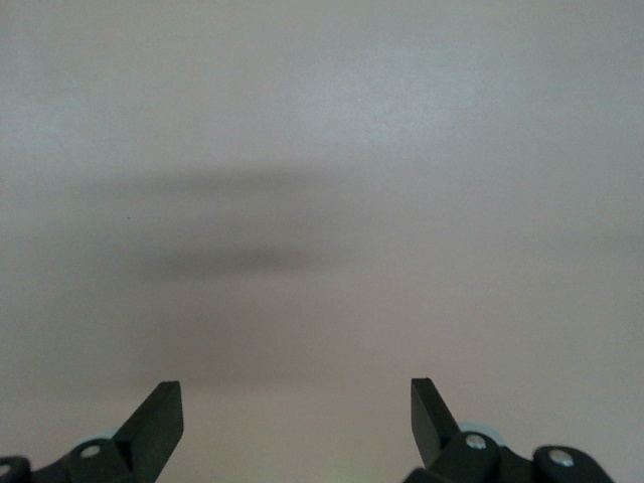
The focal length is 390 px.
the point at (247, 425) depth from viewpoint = 61.1 cm.
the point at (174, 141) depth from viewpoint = 49.6 cm.
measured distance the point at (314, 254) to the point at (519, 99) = 32.8 cm.
